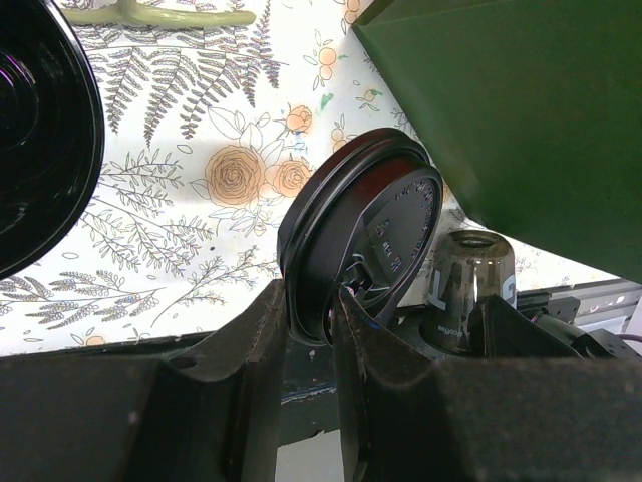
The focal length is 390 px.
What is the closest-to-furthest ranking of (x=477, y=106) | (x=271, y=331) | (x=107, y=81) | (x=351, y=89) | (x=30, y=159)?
1. (x=271, y=331)
2. (x=30, y=159)
3. (x=107, y=81)
4. (x=477, y=106)
5. (x=351, y=89)

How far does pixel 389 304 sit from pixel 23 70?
0.18 m

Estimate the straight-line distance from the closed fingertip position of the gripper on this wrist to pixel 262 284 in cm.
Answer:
14.8

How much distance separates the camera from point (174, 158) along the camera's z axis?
0.764 ft

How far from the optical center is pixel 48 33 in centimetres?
9.1

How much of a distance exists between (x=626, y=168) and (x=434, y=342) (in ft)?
0.75

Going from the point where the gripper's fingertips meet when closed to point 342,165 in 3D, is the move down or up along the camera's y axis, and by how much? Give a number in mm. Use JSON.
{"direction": "up", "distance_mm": 43}

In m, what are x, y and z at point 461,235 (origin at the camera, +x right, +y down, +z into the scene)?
(0.134, -0.008, 0.353)

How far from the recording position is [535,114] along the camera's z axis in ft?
0.64

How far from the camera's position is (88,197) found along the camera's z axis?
10.6 cm

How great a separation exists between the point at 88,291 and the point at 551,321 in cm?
49.3

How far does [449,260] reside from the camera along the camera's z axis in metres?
0.34

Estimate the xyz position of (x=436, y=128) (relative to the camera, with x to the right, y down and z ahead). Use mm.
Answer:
(89, -83, 281)

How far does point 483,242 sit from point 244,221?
210 mm

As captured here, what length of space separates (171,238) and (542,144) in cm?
22.2

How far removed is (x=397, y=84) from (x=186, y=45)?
5.59 inches

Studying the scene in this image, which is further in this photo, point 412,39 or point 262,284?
point 262,284

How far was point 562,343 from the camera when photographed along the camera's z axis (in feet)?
0.89

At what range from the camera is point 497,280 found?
1.091ft

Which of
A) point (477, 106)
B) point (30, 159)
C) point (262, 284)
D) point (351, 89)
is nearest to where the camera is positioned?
point (30, 159)

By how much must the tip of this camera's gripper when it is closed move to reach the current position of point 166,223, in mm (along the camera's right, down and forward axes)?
(-90, -31, 94)

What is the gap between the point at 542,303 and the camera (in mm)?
500

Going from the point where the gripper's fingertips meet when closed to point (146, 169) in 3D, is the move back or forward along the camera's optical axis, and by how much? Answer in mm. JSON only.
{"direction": "forward", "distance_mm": 78}

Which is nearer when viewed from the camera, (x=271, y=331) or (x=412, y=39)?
(x=271, y=331)

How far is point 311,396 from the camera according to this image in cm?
35.6

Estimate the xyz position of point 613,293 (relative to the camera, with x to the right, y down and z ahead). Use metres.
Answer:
(0.463, 0.075, 0.599)

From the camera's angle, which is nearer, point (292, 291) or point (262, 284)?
point (292, 291)
